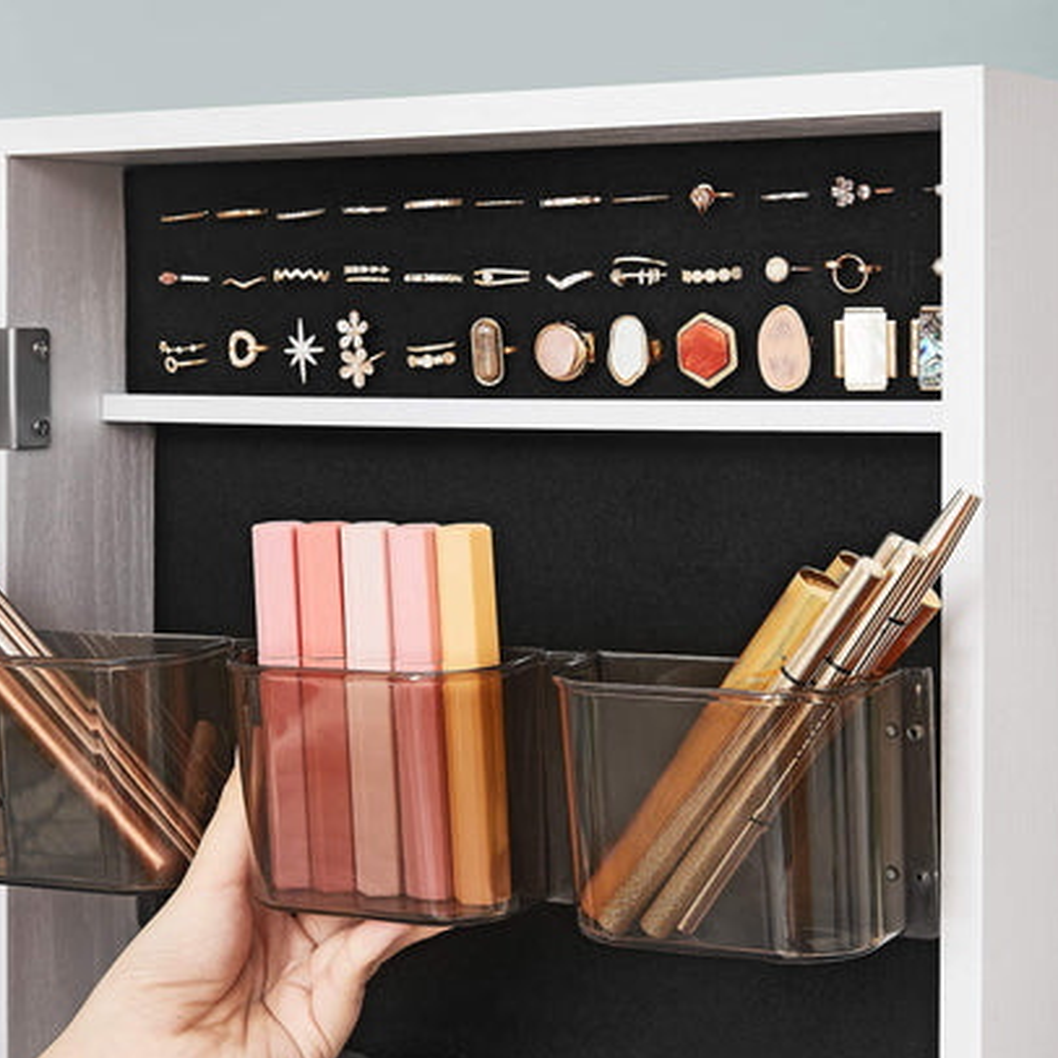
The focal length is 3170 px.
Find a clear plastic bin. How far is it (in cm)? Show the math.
Position in the image: (749, 809)
Edges: (569, 777), (936, 845)
Size in pixels = √((936 − 569)² + (845 − 777)²) = 373 px
True size ≈ 11.0 cm
Distance from the camera = focal length × true size ÷ size in pixels = 3170 × 11.0 ÷ 373 = 93.5 cm
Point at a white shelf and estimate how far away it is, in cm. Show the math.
Position in the image: (548, 410)
Edges: (102, 410), (939, 418)
Size in pixels = √((939 − 102)² + (418 − 410)²) = 837 px
True size ≈ 26.5 cm
Distance from the camera = focal length × true size ÷ size in pixels = 3170 × 26.5 ÷ 837 = 100.4 cm
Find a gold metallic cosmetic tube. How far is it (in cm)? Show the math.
Position in the image: (697, 767)
Edges: (600, 923), (819, 571)
Size in pixels = √((819 − 600)² + (923 − 571)²) = 415 px
True size ≈ 12.2 cm
Distance from the camera = focal length × true size ÷ size in pixels = 3170 × 12.2 ÷ 415 = 93.2 cm
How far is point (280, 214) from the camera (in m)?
1.077
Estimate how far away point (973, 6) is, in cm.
120.9
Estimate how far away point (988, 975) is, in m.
0.944
